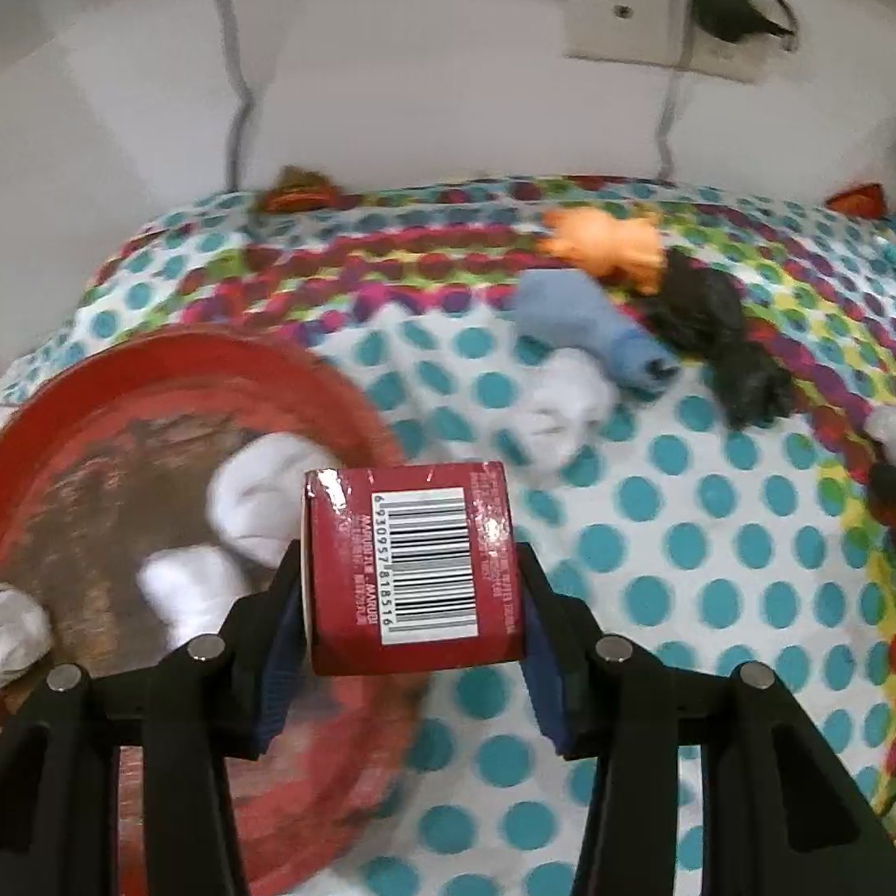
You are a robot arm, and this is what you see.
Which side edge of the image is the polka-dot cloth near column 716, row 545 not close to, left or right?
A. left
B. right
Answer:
A
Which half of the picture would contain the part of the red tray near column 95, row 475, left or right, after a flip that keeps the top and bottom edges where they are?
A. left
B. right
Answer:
B
